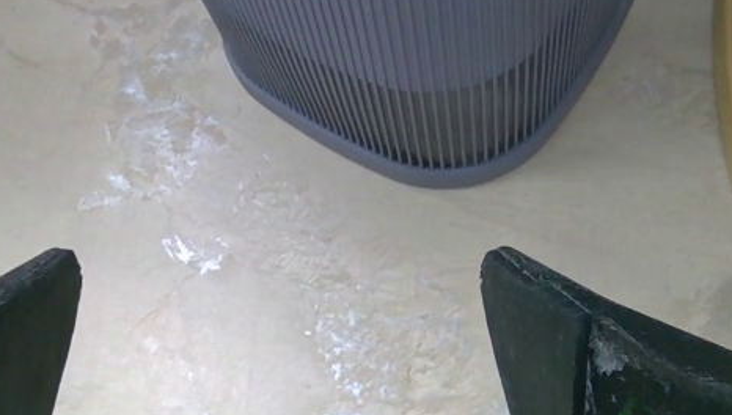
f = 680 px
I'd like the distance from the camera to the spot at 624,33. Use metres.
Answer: Around 0.438 metres.
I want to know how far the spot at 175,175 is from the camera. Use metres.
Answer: Approximately 0.455 metres.
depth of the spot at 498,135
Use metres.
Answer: Approximately 0.385 metres.
